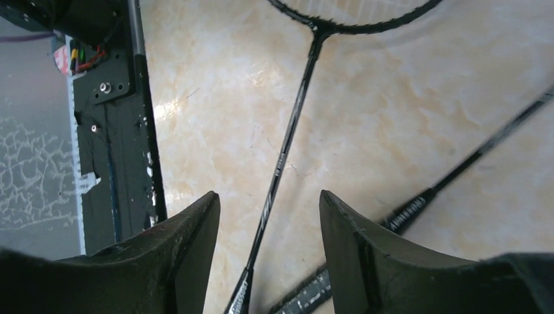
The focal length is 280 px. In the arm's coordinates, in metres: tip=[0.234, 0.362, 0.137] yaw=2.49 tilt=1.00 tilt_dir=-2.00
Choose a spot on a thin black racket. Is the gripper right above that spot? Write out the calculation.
Thin black racket: at (331, 16)
Going straight down, the gripper lands at: (314, 192)
Offset right in the picture ~ 0.020 m
Offset up in the picture ~ 0.165 m
Picture right, in the arm's axes = (cos(yaw), sin(yaw)) = (cos(2.49), sin(2.49)) = (-0.795, 0.606)
Picture up, in the arm's axes = (-sin(yaw), cos(yaw)) = (-0.606, -0.795)
Move = offset right * picture right + offset up * picture up = 0.020 * (-0.795, 0.606) + 0.165 * (-0.606, -0.795) = (-0.116, -0.119) m
New position = tip + move = (0.234, 0.362) + (-0.116, -0.119) = (0.118, 0.243) m
Distance to move = sqrt((-0.116)**2 + (-0.119)**2) = 0.166 m
Lined up (within 0.02 m)? 0.166 >= 0.02, so no
